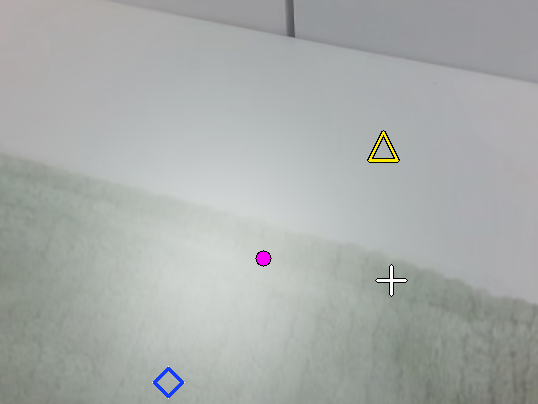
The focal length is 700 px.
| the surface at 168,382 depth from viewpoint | 208 mm. |
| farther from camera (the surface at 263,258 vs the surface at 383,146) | The surface at 383,146. |
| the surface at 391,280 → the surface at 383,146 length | 64 mm. |
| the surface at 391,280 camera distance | 223 mm. |
